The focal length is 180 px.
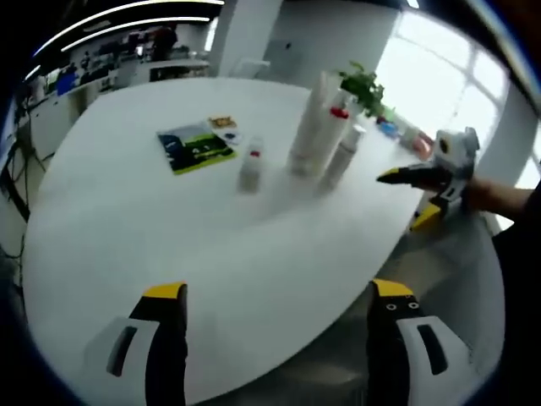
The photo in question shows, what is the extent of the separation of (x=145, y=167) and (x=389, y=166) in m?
0.69

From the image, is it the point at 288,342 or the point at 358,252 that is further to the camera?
the point at 358,252

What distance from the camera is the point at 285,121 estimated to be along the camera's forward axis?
0.51 m

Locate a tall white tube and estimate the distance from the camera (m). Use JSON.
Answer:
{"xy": [311, 127], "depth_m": 0.262}

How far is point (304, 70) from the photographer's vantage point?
2.48m

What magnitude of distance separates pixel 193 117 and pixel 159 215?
323 mm

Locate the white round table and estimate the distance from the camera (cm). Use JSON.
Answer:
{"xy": [169, 228], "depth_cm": 18.7}

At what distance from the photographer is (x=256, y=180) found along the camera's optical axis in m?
0.26

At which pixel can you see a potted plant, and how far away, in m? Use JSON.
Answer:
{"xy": [363, 85], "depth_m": 0.734}

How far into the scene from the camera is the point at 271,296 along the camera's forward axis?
0.17 meters

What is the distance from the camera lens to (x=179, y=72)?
2308 millimetres

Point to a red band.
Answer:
(340, 114)

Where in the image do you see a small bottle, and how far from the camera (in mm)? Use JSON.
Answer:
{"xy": [251, 169], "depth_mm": 262}

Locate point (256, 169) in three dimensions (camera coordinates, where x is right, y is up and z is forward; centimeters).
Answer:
(-2.7, 4.8, 26.4)

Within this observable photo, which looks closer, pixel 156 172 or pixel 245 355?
pixel 245 355

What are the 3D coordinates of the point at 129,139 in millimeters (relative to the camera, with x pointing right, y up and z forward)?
(-317, 138, 279)

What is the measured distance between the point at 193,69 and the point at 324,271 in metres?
3.77

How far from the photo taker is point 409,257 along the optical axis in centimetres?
25.0

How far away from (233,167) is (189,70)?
3.54m

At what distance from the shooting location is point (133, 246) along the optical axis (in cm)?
15.5

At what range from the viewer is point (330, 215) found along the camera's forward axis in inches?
10.82

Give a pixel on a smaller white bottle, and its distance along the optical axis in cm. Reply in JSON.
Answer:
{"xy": [342, 156], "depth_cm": 27.9}

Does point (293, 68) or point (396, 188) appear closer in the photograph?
point (396, 188)
